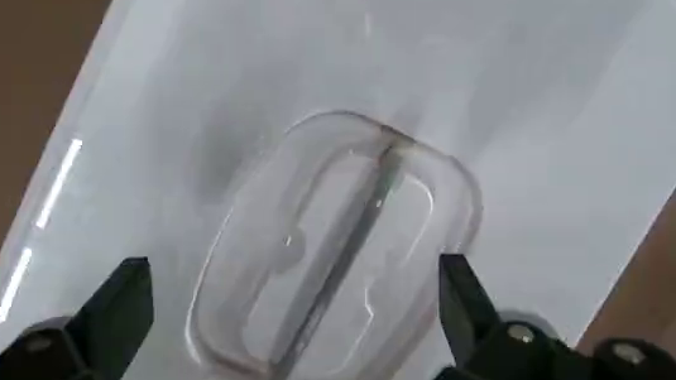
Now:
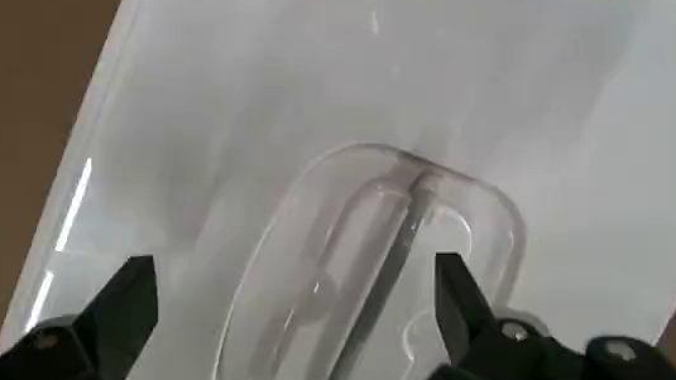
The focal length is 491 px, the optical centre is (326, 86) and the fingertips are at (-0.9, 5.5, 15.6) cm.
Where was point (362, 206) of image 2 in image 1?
[334, 168]
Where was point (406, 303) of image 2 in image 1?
[370, 262]
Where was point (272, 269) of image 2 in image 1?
[248, 222]
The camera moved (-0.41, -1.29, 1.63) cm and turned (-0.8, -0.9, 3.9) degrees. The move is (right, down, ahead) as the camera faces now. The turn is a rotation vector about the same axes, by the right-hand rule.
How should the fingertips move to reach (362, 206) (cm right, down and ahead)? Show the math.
Same point in image 1: (334, 168)
Lens distortion: small
Corrected for the turn = (334, 168) rotated by (0.8, 0.9, -3.9) degrees = (347, 160)
Disparity in y = 160 - 206 = -46 px
Pixels from centre = 160 - 86 = 74 px
Depth = (focal length · move down - pixels from centre · move ahead) / disparity = (491 · (-1.29) - 74 · 1.63) / (-46) = (-633.39 - 120.62) / (-46) = -754.01 / (-46) = 16.4 cm
Right of the camera = (x - centre x) · depth / focal length = (362 - 326) · 16.4 / 491 = 1.2 cm
Down from the camera = (y - centre y) · depth / focal length = (206 - 86) · 16.4 / 491 = 4.0 cm
From the fingertips = (right, down, depth) - fingertips = (1.2, 4.0, 16.4) - (-0.9, 5.5, 15.6) = (2.1, -1.5, 0.8) cm
Between the fingers? maybe
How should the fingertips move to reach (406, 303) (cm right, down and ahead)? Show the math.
Same point in image 1: (370, 262)
Lens distortion: small
Corrected for the turn = (370, 262) rotated by (0.8, 0.9, -3.9) degrees = (389, 251)
Disparity in y = 251 - 303 = -52 px
Pixels from centre = 251 - 86 = 165 px
Depth = (focal length · move down - pixels from centre · move ahead) / disparity = (491 · (-1.29) - 165 · 1.63) / (-52) = (-633.39 - 268.95) / (-52) = -902.34 / (-52) = 17.4 cm
Right of the camera = (x - centre x) · depth / focal length = (406 - 326) · 17.4 / 491 = 2.8 cm
Down from the camera = (y - centre y) · depth / focal length = (303 - 86) · 17.4 / 491 = 7.7 cm
From the fingertips = (right, down, depth) - fingertips = (2.8, 7.7, 17.4) - (-0.9, 5.5, 15.6) = (3.7, 2.2, 1.8) cm
Between the fingers? no
